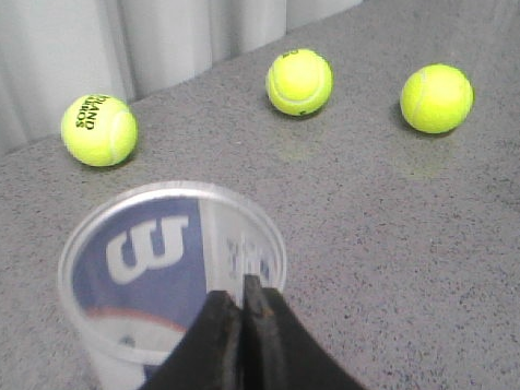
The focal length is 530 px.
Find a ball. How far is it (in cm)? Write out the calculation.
Pixel: (99, 126)
Opposite edges: (61, 130), (137, 130)
Size in the image = 137 - 61 = 76 px
True size: about 6.9 cm
Depth = focal length * true size / size in the image = 530 * 6.9 / 76 = 48.1 cm
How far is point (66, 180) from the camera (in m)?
0.525
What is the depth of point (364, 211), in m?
0.484
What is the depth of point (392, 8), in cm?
76.5
